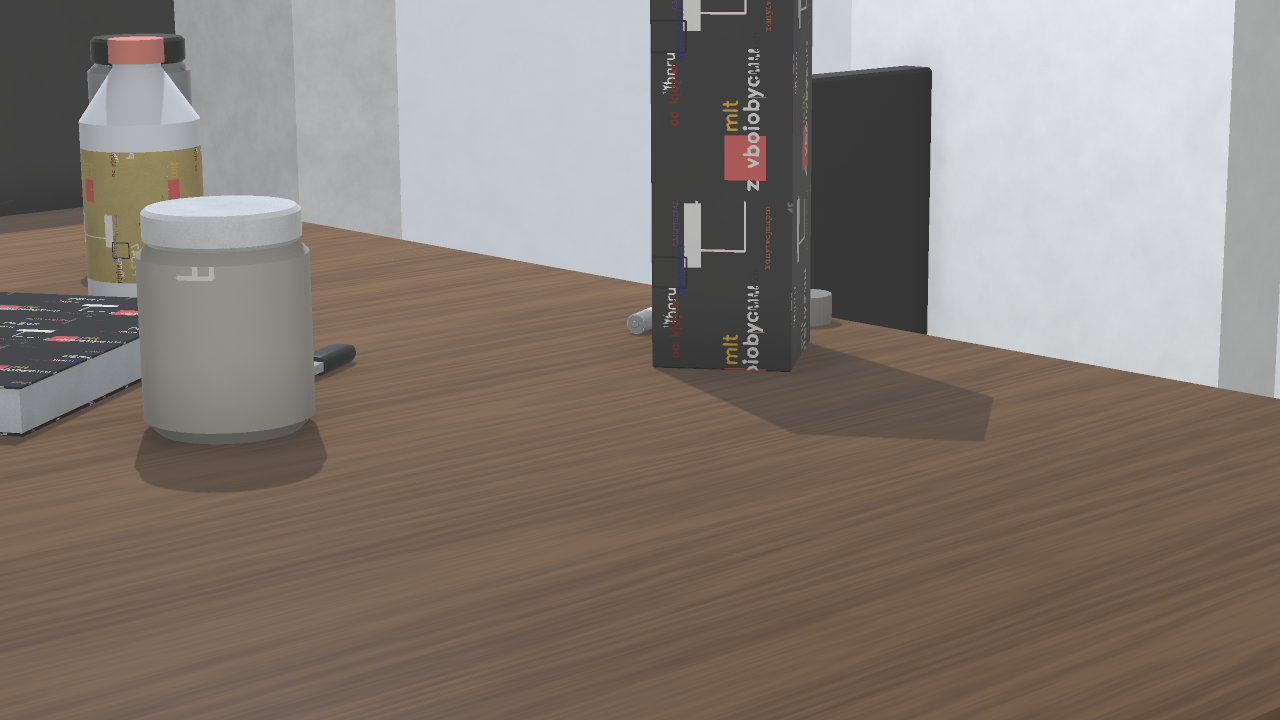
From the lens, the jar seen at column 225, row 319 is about 961 millimeters away.
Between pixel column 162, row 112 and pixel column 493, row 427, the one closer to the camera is pixel column 493, row 427.
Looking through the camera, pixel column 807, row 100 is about 1134 millimeters away.
